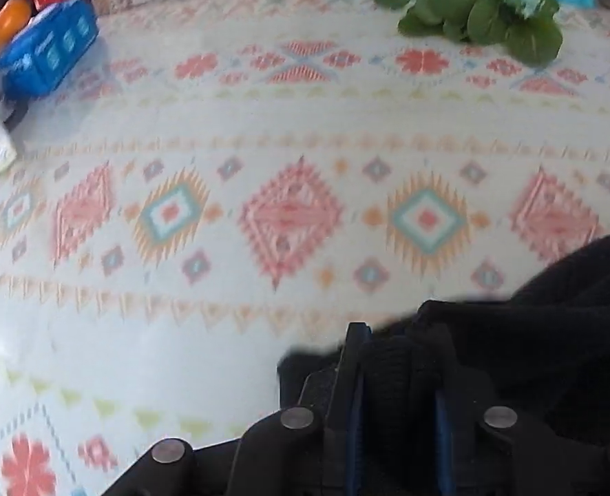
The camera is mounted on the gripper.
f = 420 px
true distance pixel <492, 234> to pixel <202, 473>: 0.241 meters
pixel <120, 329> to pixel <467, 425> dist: 0.242 meters
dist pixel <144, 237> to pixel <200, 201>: 0.050 meters
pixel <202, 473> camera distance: 0.075 meters
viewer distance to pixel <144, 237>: 0.301 meters
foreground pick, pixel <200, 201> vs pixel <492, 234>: pixel <492, 234>
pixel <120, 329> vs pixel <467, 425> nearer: pixel <467, 425>
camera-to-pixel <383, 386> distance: 0.112 meters
